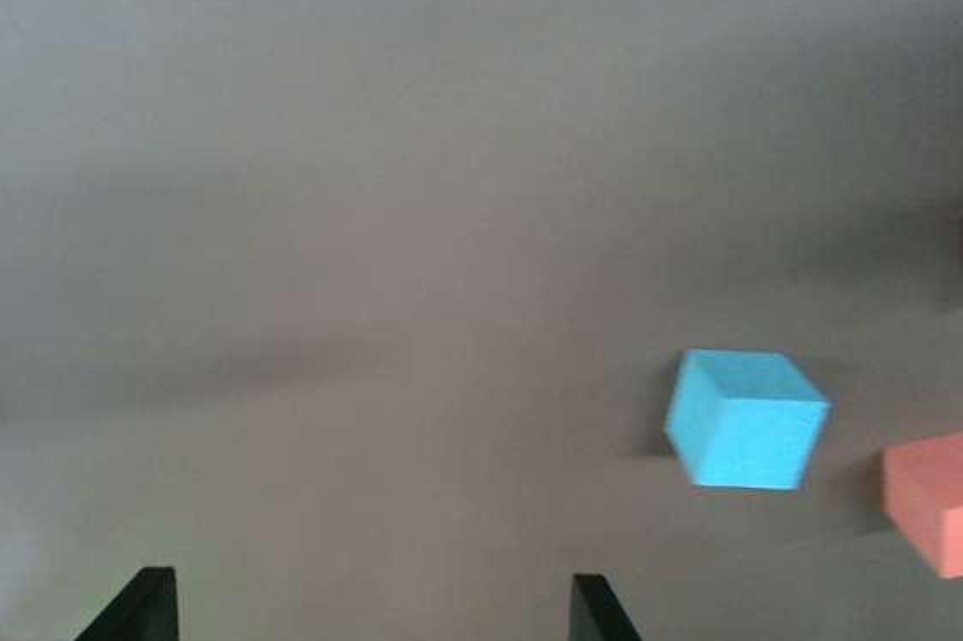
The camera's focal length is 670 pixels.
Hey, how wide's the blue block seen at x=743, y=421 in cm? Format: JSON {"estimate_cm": 9.3}
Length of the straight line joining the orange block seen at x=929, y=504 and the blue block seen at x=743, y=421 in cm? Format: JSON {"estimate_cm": 14.9}
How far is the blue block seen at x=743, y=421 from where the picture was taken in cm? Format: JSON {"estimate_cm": 36.6}
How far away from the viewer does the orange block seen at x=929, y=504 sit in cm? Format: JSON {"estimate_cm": 40.4}
